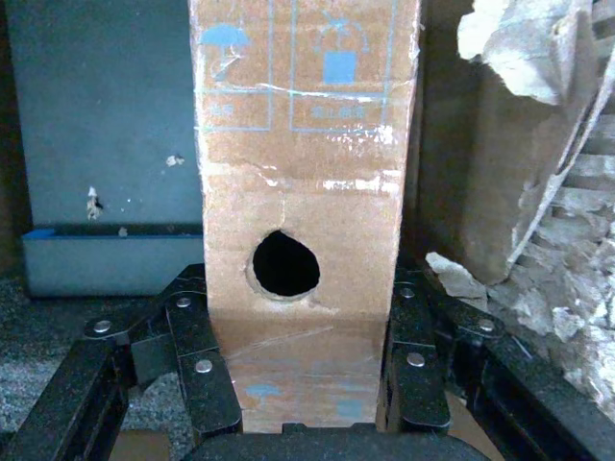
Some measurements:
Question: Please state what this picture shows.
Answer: The picture shows a black robotic gripper positioned around a brown cardboard box that has a dark hole in its surface and printed blue symbols.

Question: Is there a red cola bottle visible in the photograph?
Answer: No, there is no red cola bottle visible in the photograph.

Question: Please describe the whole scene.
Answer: A tall, taped brown cardboard carton with blue printed symbols and a roughly round hole stands between the black fingers of a gripper. To the left are a dark, flat surface with a ledge and a dark, speckled, textured area below it. To the right are more brown cardboard and torn, whitish, crumpled material.

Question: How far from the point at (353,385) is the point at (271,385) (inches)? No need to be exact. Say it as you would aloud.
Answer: one inch

